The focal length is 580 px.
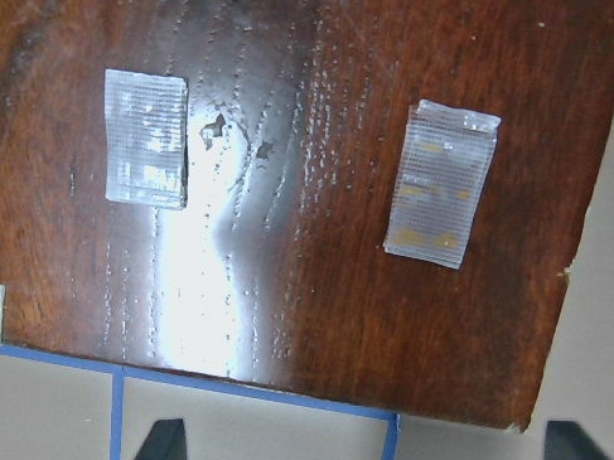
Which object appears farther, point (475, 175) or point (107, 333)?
point (107, 333)

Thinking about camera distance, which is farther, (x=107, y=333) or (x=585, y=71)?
(x=107, y=333)

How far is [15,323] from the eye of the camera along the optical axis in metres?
0.254

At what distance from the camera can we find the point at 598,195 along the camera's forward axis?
0.417m

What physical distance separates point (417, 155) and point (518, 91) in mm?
42

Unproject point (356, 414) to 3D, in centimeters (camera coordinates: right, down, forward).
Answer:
(4.1, 15.2, 47.8)

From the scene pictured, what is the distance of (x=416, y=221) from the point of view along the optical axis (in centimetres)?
22.6

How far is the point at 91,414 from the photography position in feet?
1.655

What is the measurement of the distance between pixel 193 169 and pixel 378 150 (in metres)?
0.072

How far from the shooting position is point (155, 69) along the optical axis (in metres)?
0.222

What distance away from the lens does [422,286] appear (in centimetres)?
23.3

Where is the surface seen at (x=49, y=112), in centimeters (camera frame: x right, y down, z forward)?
(-10.1, -4.6, 23.1)

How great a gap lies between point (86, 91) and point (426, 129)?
5.15 inches

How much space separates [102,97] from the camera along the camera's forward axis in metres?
0.227

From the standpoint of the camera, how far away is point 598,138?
0.215m

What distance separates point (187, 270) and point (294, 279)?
4.5 cm

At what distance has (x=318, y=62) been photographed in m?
0.217

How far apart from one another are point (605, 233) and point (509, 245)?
9.44 inches

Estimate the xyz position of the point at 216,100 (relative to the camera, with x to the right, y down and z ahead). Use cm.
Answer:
(-3.4, -4.9, 22.3)

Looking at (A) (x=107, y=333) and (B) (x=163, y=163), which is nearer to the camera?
(B) (x=163, y=163)

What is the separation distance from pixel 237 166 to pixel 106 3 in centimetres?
7.7
